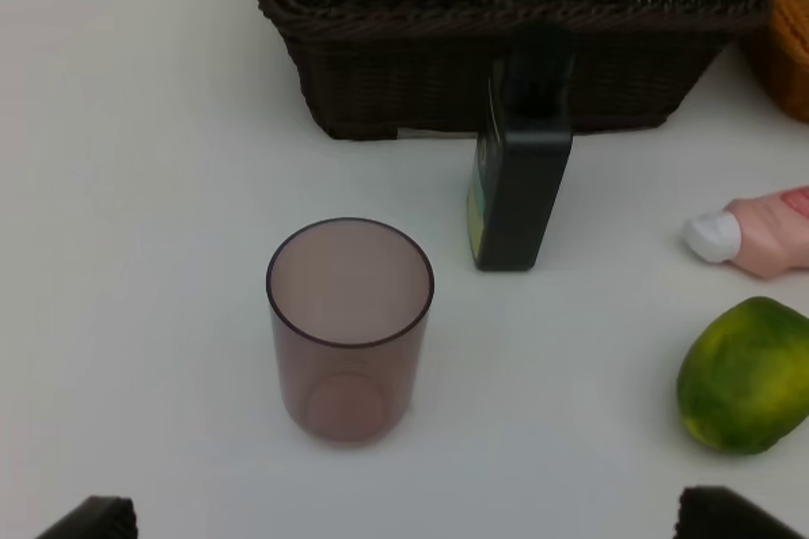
After swapping the positions of the green fruit at pixel column 748, row 375 and the dark green bottle at pixel column 524, row 166 in an editor, which side of the green fruit at pixel column 748, row 375 is the dark green bottle at pixel column 524, row 166 on, right or left? Answer: right
Which of the cup or the dark green bottle at pixel column 524, row 166 does not have the other one to its left, from the camera's view? Answer: the cup
If the arm swaps the places of the cup and the green fruit at pixel column 748, row 375, which way does the cup travel in the image, left or right? Answer: right
